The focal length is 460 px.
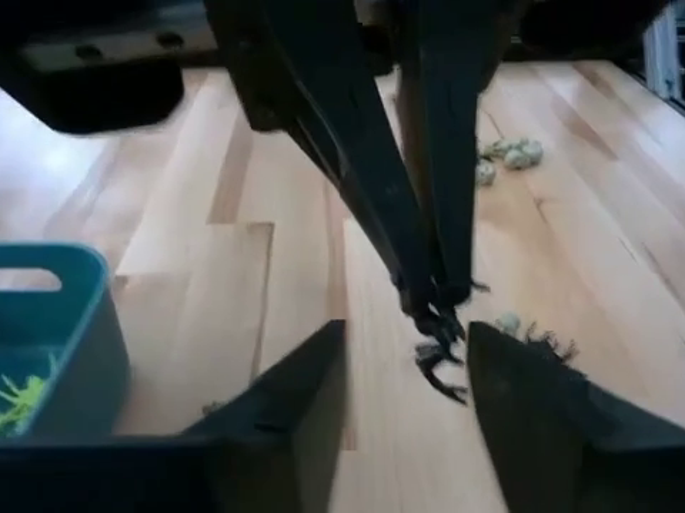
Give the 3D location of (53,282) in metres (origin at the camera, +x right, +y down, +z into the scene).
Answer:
(-0.128, 0.012, 0.211)

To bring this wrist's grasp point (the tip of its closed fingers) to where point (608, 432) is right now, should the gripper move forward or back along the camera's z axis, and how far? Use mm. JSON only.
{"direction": "back", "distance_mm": 52}

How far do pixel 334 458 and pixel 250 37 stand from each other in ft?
0.291

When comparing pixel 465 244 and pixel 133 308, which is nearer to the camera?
pixel 465 244

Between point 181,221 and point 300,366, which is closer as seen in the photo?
point 300,366

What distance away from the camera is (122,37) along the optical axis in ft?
0.370

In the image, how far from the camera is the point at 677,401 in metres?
0.195

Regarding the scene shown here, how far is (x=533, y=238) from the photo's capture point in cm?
28.1

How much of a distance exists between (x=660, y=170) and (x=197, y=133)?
368 mm

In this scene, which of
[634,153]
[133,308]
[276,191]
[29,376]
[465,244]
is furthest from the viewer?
[634,153]

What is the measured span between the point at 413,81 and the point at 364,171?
0.027 m

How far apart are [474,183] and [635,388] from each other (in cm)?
16.4

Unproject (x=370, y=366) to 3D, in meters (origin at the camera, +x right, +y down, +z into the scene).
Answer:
(0.013, 0.052, 0.215)

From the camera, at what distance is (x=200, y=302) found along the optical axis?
0.248 metres

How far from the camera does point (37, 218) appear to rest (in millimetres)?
307

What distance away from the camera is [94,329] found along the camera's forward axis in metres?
0.171

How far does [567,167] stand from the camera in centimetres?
34.2

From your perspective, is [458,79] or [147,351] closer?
[458,79]

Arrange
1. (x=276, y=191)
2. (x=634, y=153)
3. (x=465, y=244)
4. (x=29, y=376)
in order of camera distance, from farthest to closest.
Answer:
1. (x=634, y=153)
2. (x=276, y=191)
3. (x=29, y=376)
4. (x=465, y=244)

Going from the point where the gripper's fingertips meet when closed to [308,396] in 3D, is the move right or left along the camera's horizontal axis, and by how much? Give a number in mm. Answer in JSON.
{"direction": "left", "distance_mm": 21}

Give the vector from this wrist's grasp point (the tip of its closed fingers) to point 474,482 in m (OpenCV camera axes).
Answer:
(0.035, 0.067, 0.065)

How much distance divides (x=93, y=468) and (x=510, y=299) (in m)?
0.234

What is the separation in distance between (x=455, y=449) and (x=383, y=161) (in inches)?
5.32

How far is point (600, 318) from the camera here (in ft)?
0.757

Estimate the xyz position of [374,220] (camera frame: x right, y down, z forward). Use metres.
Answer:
(0.007, -0.008, 0.101)

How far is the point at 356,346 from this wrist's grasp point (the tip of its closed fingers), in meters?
0.118

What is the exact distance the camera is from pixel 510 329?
8.79 inches
